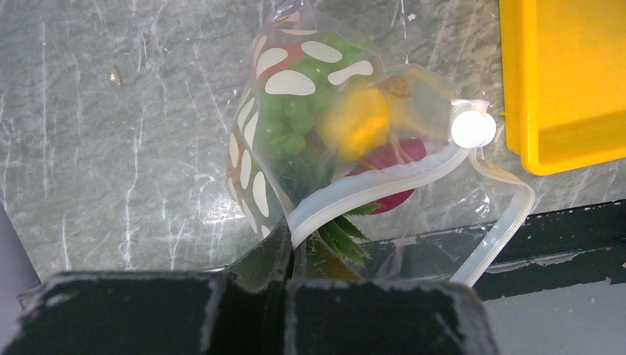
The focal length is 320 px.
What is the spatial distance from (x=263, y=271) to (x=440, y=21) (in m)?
0.352

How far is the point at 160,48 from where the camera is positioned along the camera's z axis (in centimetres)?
33.7

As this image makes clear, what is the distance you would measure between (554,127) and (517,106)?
8.4cm

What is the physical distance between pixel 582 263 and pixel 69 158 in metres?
0.665

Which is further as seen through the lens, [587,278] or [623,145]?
[587,278]

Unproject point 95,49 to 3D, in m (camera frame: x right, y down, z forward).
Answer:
(-0.231, -0.138, 0.336)

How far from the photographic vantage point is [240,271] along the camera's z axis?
79 millimetres

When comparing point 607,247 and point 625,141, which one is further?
point 607,247

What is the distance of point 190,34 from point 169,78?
0.171ft

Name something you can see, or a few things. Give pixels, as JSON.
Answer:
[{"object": "yellow lemon", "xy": [358, 122]}, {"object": "whitish zipper", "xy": [384, 186]}, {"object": "bag", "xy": [254, 158]}, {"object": "dark red fruit", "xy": [394, 155]}, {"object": "green pineapple crown", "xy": [343, 235]}]

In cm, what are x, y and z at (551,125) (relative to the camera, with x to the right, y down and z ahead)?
(28.1, -6.3, 37.0)

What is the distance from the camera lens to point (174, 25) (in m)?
0.331

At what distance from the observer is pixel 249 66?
34.5 centimetres

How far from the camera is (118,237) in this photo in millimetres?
400

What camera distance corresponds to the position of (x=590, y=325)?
1.495 ft

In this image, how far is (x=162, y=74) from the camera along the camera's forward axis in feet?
1.132

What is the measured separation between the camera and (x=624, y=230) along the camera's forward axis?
414 mm

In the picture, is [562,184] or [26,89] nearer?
[26,89]
